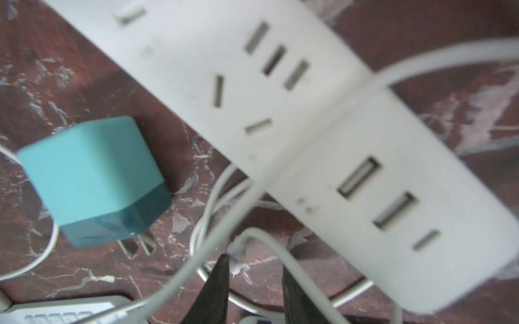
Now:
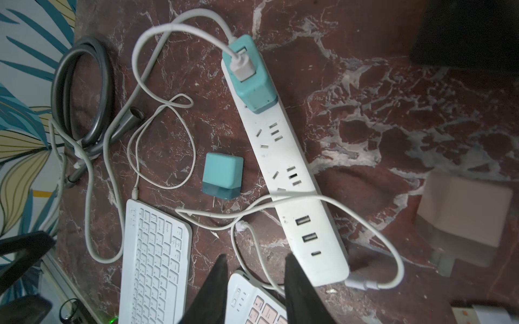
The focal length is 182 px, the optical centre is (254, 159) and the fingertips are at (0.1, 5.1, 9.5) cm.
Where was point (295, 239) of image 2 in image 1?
[354, 237]
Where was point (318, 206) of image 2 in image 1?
[391, 104]
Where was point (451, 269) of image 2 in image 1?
out of view
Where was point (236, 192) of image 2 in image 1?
[160, 197]
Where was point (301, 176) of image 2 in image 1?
[303, 48]
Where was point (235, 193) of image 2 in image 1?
[159, 200]
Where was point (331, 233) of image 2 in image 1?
[452, 165]
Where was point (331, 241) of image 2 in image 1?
[459, 189]
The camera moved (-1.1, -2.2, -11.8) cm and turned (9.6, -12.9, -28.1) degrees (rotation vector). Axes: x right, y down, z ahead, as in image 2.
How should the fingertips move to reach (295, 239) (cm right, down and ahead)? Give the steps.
Match in image 1: (354, 237)
Lens distortion: small
Corrected for the turn = (354, 237) rotated by (-9.6, 12.9, 28.1) degrees = (357, 353)
Parallax in y = 353 - 239 = 114 px
Pixels from centre = 353 - 159 = 194 px
Depth = (focal length · move down - pixels from centre · move ahead) / parallax = (182 · (-2.2) - 194 · (-11.8)) / 114 = (-400.4 - (-2289.2)) / 114 = 1888.8 / 114 = 16.6 cm
Right of the camera ≈ 3.7 cm
Down from the camera ≈ 6.8 cm
Offset = (right, down, depth) - fingertips = (3.7, 6.8, 16.6) - (0.1, 5.1, 9.5) = (3.6, 1.7, 7.1) cm
Between the fingers? no
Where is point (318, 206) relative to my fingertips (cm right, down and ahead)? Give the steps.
Match in image 1: (391, 104)
Lens distortion: small
Corrected for the turn = (391, 104) rotated by (-9.6, 12.9, 28.1) degrees = (473, 224)
Parallax in x = 473 - 318 = 155 px
Pixels from centre = 473 - 254 = 219 px
Depth = (focal length · move right - pixels from centre · move ahead) / parallax = (182 · (-1.1) - 219 · (-11.8)) / 155 = (-200.2 - (-2584.2)) / 155 = 2384 / 155 = 15.4 cm
Right of the camera ≈ 5.4 cm
Down from the camera ≈ 3.7 cm
Offset = (right, down, depth) - fingertips = (5.4, 3.7, 15.4) - (0.1, 5.1, 9.5) = (5.3, -1.4, 5.9) cm
Between the fingers? no
